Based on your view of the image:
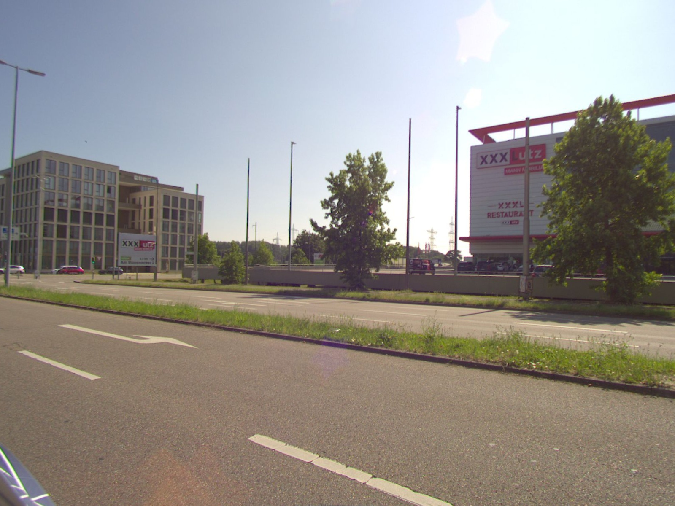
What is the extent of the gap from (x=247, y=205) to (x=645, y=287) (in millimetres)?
29656

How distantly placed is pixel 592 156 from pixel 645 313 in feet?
28.3

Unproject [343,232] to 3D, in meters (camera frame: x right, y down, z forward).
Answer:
(0.48, -1.52, 31.42)

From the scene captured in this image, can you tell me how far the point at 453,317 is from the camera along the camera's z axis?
47.5ft

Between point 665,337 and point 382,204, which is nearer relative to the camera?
point 665,337

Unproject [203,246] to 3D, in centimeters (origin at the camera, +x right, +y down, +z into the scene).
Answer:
(-2249, -106, 7057)

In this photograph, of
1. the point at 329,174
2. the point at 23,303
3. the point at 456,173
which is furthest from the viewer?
the point at 456,173

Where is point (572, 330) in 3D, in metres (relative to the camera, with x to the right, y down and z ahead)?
(6.28, 2.01, 11.25)

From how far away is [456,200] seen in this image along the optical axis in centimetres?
3258

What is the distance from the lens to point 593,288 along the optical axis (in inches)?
889

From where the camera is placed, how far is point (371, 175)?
31.6 metres

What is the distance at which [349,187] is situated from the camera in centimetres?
2883

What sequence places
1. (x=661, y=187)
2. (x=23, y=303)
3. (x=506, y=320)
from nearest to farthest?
(x=506, y=320) < (x=23, y=303) < (x=661, y=187)

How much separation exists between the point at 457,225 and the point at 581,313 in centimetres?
1613

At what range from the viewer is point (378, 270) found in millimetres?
29530

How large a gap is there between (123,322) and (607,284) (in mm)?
22799

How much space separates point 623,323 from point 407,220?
15492mm

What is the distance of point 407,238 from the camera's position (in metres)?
27.7

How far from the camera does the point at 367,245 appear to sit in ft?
96.3

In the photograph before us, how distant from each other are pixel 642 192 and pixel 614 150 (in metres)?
2.37

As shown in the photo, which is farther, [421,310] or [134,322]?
[421,310]

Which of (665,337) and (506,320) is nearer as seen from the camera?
(665,337)

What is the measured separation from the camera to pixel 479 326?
1179cm
